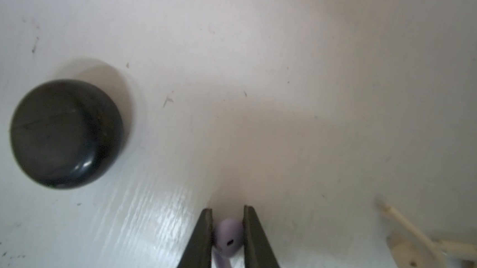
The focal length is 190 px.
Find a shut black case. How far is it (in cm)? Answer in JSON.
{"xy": [66, 134], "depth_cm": 8.3}
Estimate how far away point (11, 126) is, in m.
0.085
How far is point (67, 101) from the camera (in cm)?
8.4
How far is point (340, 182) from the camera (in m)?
0.096
